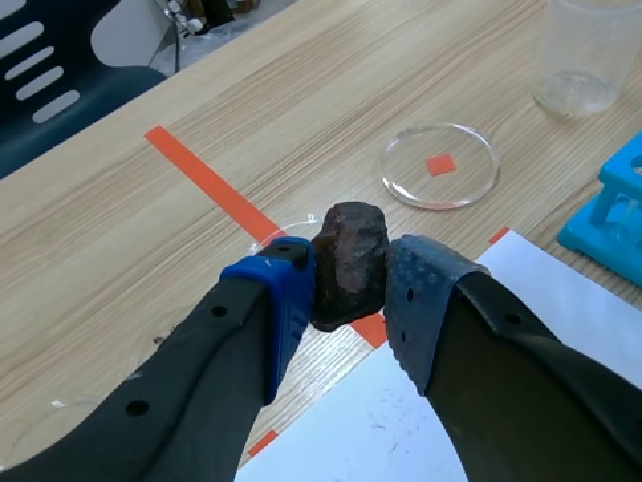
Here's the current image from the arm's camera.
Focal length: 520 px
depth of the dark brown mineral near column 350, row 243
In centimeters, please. That's 13.2cm.
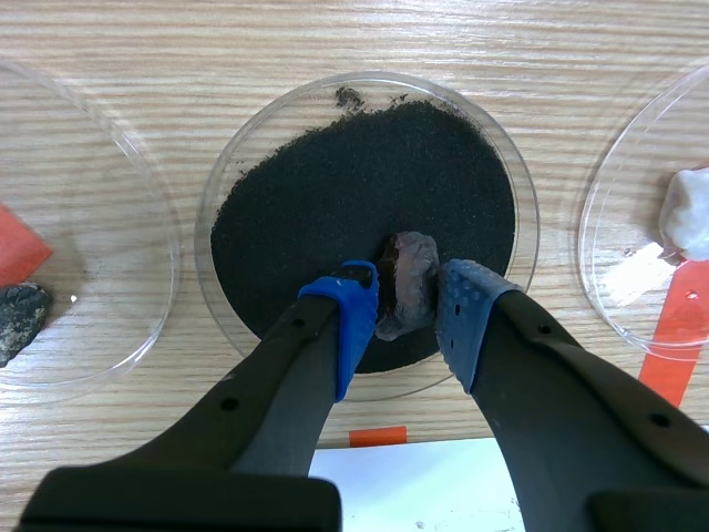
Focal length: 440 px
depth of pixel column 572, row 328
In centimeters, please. That's 14.1cm.
